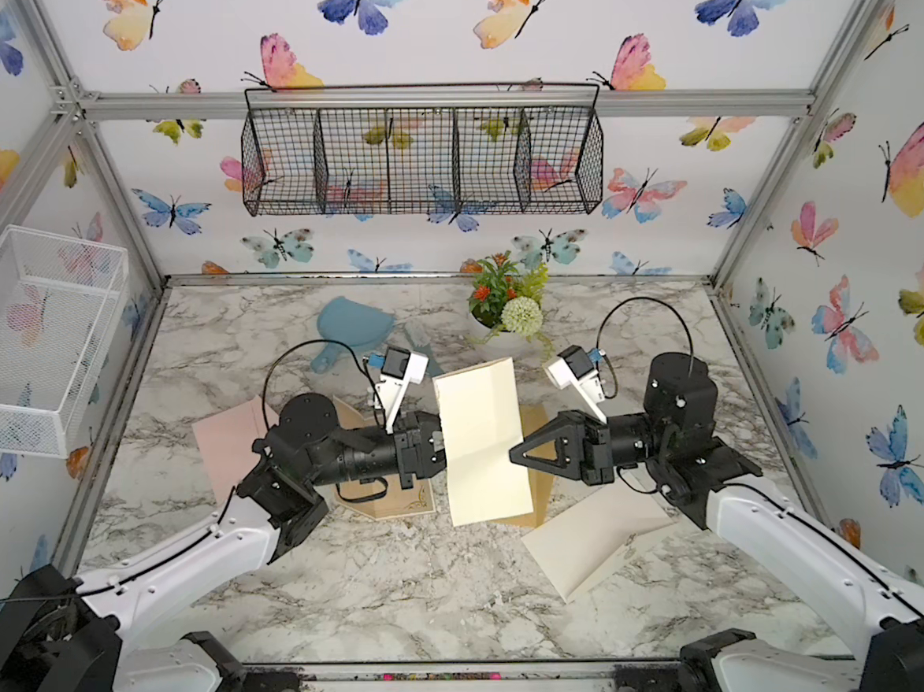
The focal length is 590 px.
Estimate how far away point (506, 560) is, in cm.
87.5
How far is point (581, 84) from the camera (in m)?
0.941
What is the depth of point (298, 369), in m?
1.097
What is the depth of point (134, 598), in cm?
45.7
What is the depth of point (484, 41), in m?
0.906
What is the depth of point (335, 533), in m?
0.903
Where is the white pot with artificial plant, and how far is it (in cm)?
(506, 305), 98.0 cm
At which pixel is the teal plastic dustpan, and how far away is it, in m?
(345, 323), 1.166 m
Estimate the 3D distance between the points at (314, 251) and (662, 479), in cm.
83.2
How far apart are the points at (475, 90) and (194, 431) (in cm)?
73.8
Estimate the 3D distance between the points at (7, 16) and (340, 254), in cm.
64.8
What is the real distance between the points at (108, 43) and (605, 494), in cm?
103.3
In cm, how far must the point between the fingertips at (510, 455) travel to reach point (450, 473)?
7.4
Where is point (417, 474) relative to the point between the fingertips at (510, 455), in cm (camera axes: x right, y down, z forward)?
-10.7, 1.4, -3.1
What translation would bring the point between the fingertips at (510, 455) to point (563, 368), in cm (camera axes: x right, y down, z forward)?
5.5, -10.0, -2.0
